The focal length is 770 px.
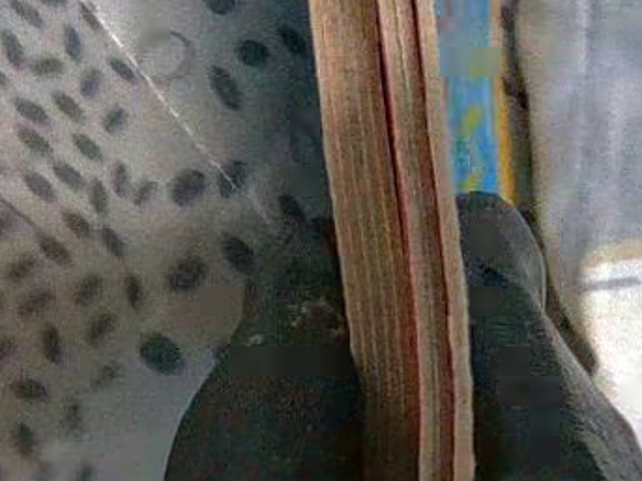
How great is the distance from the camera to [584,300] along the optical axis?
7.82 inches

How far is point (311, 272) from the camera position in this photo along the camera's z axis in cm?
7.5

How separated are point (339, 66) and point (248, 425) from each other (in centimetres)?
3.2

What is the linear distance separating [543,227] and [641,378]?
0.047 m

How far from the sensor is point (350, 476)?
62mm

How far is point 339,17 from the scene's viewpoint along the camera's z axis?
2.66 inches

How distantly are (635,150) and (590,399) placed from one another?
0.524ft

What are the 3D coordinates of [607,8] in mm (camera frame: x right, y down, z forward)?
(77, -63, 203)

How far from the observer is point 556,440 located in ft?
0.191

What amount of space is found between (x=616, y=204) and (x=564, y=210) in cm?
1.7

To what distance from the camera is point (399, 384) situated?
65 millimetres

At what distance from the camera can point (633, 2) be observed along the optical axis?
203mm

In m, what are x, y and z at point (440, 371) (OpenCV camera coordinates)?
(0.010, 0.011, 0.063)

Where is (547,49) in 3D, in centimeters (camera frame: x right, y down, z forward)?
(5.8, -4.9, 19.5)

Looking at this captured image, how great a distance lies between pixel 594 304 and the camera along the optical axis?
199mm

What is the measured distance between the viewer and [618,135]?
207 mm
